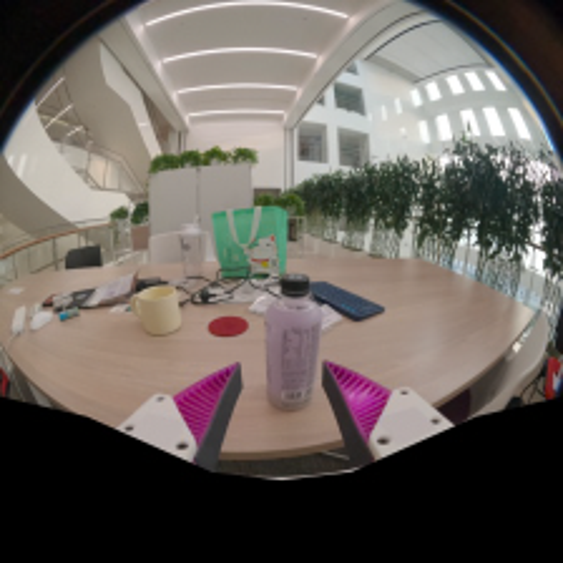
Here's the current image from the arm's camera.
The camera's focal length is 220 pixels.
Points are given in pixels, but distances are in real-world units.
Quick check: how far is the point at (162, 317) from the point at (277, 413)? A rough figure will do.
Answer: Around 303 millimeters, point to point.
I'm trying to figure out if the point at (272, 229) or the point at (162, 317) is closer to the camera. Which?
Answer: Should be the point at (162, 317).
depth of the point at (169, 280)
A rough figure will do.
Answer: Approximately 786 millimeters.
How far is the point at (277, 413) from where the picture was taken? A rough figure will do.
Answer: Somewhere near 240 millimeters.
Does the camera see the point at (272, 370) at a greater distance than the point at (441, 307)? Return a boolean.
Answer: false
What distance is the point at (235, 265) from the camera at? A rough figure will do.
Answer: It's 783 millimeters away.
